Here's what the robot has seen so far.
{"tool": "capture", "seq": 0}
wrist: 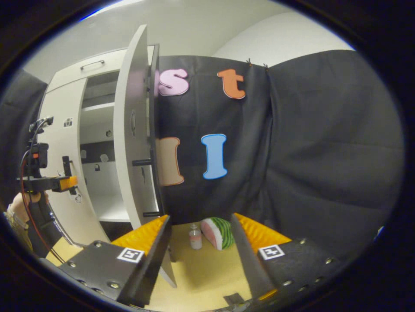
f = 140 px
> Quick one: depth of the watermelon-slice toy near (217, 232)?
about 23.6 inches
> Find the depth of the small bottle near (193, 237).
about 23.5 inches
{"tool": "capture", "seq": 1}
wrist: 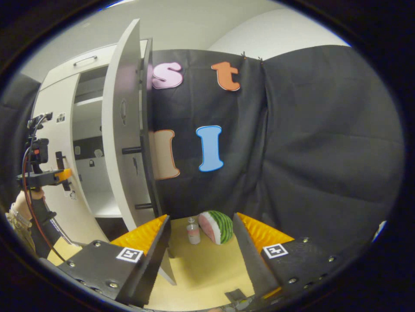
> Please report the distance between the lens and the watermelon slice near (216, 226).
about 23.8 inches
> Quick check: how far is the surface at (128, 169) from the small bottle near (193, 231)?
about 22.9 inches
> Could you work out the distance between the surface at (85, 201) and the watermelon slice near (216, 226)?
about 23.2 inches
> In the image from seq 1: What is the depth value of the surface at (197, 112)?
about 29.2 inches
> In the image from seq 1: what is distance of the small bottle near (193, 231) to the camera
about 23.7 inches
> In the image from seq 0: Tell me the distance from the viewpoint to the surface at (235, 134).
about 32.0 inches
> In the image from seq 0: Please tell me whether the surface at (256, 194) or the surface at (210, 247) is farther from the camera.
the surface at (256, 194)
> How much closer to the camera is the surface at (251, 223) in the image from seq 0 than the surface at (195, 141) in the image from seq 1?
25.9 inches
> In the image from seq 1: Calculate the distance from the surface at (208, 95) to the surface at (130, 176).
about 27.8 inches
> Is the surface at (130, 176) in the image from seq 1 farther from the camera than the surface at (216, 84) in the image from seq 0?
nope
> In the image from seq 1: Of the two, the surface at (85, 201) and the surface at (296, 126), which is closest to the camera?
the surface at (85, 201)
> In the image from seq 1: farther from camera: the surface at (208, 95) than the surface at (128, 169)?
yep
